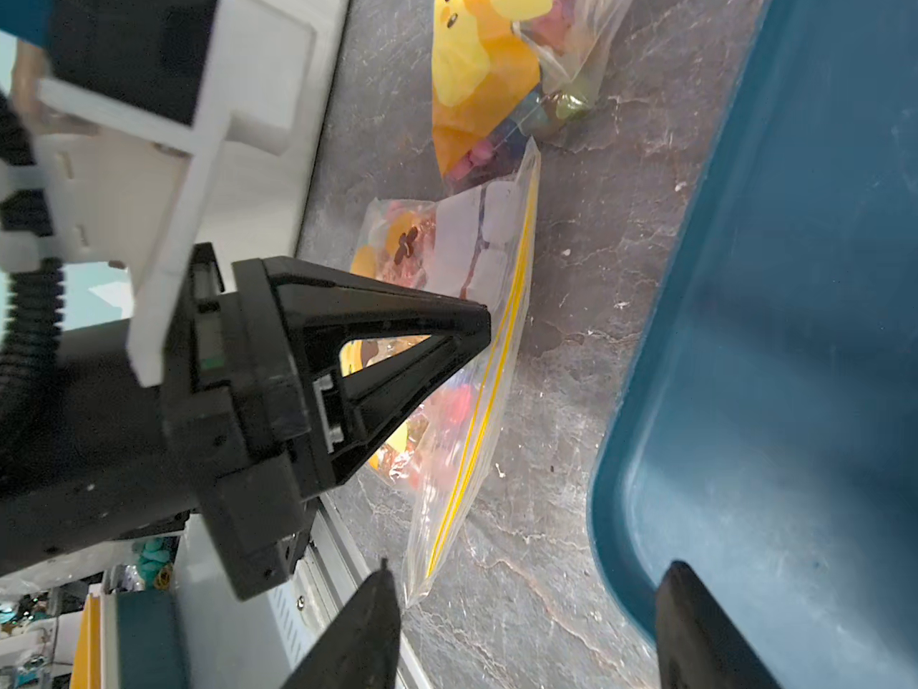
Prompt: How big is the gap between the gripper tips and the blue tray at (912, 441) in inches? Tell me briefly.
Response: Close to 4.1 inches.

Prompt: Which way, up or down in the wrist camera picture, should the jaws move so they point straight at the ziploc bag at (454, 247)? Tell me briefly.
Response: It has to go up to point at the ziploc bag at (454, 247).

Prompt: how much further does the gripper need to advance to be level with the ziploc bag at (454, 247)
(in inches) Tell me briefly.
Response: About 7.3 inches, forward only.

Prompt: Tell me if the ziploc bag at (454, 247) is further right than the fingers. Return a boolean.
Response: false

